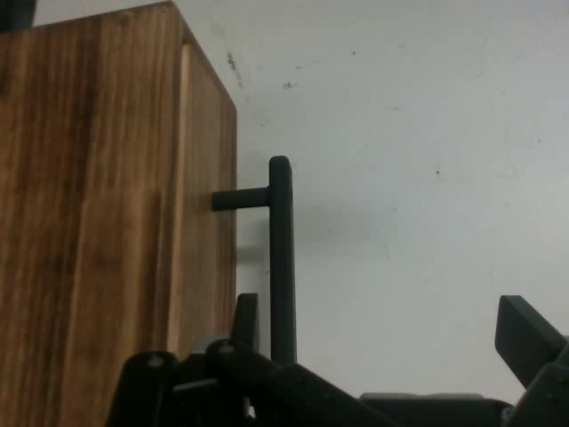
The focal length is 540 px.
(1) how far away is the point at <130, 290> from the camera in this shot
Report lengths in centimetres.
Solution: 28.4 centimetres.
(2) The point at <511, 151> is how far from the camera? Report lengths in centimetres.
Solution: 40.4 centimetres.
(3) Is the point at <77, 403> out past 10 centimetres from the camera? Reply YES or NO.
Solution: YES.
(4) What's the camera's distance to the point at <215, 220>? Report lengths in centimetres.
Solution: 37.0 centimetres.
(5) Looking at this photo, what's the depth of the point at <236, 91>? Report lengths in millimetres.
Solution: 471 millimetres.
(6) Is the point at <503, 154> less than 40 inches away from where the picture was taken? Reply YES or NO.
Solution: YES.
